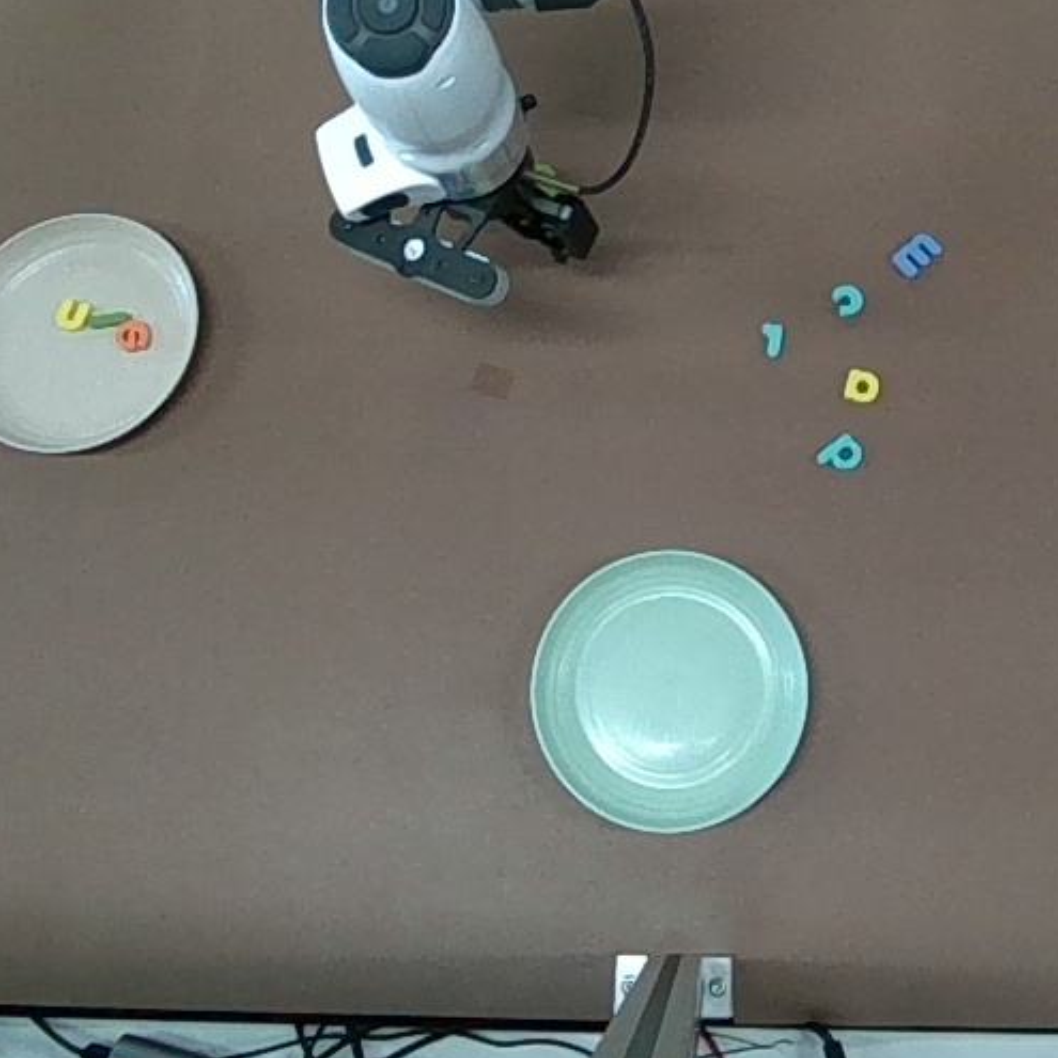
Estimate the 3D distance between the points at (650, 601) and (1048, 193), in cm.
47.3
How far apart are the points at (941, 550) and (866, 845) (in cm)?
22.3
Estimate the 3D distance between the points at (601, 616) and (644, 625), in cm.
3.3
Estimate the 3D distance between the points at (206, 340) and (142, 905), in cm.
41.9
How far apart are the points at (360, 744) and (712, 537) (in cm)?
30.1
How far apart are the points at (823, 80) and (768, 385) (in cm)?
28.2
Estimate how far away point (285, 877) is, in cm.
99.0
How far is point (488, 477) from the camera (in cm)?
108.2
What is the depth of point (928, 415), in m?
1.102
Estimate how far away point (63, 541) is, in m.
1.068
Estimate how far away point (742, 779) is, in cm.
100.0
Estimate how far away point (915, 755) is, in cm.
101.7
